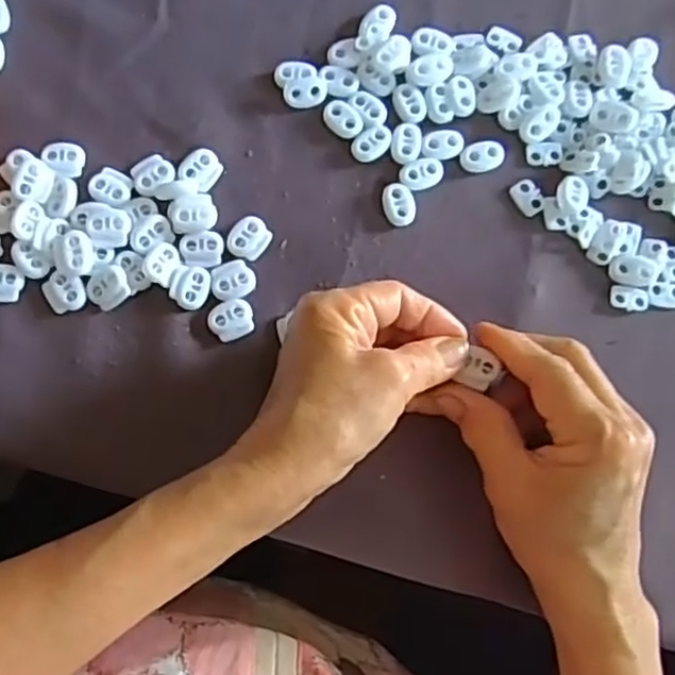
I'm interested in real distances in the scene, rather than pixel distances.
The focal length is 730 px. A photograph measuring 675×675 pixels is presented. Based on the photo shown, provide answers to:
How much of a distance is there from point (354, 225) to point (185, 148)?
9.8 centimetres

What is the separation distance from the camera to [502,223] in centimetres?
39.6

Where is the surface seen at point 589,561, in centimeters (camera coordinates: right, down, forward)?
(10.0, 9.2, 31.0)

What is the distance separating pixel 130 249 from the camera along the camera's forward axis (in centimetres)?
35.9

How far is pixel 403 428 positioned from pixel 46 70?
270mm

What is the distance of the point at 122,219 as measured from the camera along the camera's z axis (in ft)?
1.178

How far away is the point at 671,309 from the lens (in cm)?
39.7

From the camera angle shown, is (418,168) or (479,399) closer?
(479,399)

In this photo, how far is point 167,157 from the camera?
0.378 meters

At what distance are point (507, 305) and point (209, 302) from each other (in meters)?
0.150

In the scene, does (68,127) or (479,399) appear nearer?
(479,399)

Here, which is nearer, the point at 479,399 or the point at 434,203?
the point at 479,399

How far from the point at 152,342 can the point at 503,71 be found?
0.771ft

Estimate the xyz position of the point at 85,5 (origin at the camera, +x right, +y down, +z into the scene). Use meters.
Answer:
(-0.141, -0.183, 0.396)

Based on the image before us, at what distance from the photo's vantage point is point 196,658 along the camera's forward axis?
0.313m

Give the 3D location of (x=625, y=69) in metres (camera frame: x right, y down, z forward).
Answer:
(0.147, -0.140, 0.414)

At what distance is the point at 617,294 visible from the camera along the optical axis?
15.54 inches

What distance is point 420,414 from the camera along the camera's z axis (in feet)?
1.177

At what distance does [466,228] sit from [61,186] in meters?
0.210

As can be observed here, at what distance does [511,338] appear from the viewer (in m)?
0.340

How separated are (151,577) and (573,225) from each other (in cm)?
27.3
